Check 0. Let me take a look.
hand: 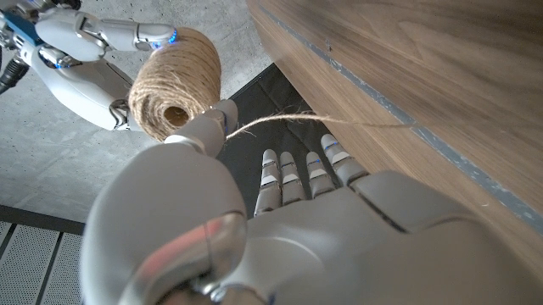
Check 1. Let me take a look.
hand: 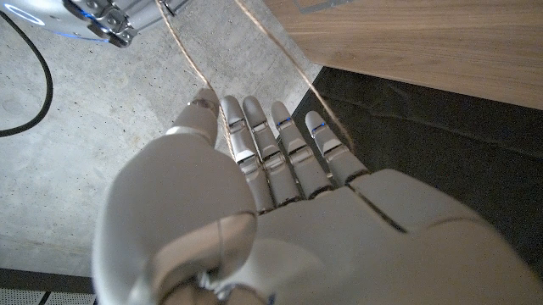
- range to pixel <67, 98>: 0.677m
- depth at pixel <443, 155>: 0.381m
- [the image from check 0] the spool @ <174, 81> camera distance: 0.137m
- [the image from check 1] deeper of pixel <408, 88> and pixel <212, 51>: pixel <212, 51>
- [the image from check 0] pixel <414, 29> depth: 0.168m
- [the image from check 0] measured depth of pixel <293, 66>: 0.588m
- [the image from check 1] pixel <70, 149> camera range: 0.747m
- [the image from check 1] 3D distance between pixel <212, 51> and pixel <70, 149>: 0.667m
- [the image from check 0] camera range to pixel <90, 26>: 0.161m
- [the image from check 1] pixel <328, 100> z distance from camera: 0.765m
